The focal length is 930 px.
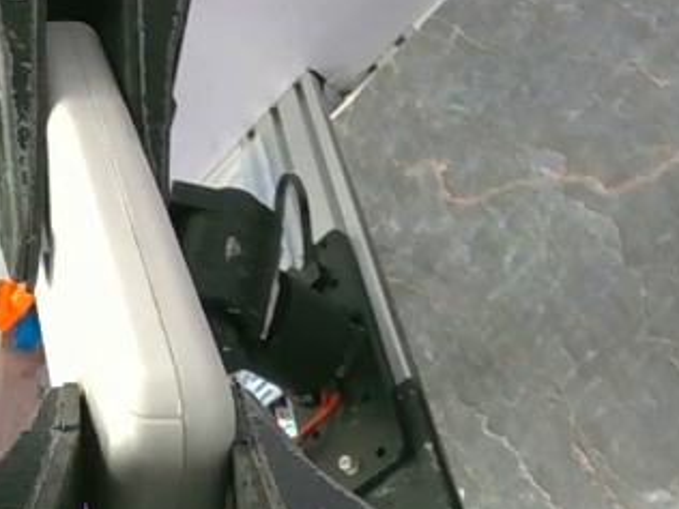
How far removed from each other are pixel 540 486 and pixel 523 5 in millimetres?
328

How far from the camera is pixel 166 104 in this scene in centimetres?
18.1

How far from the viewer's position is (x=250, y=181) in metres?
0.780

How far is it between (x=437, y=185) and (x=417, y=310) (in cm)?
8.9

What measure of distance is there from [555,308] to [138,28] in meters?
0.344

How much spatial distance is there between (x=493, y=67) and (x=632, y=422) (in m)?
0.276

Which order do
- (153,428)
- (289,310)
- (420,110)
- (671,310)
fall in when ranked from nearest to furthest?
(153,428) → (671,310) → (289,310) → (420,110)

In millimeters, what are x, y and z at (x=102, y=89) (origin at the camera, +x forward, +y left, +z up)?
(177, 46, 32)

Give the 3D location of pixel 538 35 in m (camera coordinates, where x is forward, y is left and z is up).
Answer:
(0.604, -0.117, 0.133)

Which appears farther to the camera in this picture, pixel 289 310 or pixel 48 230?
pixel 289 310

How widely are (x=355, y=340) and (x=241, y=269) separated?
0.341 ft

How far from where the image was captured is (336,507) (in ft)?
0.310

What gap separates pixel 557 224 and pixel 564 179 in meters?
0.029

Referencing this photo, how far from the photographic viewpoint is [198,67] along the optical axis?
78.9 cm

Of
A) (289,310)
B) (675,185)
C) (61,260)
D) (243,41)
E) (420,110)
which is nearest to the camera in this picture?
(61,260)

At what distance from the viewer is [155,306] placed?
0.409 feet

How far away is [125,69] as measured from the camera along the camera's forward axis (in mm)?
180

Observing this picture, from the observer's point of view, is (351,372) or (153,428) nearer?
(153,428)

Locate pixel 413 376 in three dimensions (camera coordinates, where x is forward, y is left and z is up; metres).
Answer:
(0.533, -0.039, -0.069)

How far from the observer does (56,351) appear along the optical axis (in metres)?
0.157

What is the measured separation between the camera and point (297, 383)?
1.786 ft

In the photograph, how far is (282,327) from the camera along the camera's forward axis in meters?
0.526

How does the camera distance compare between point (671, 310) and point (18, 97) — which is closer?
point (18, 97)
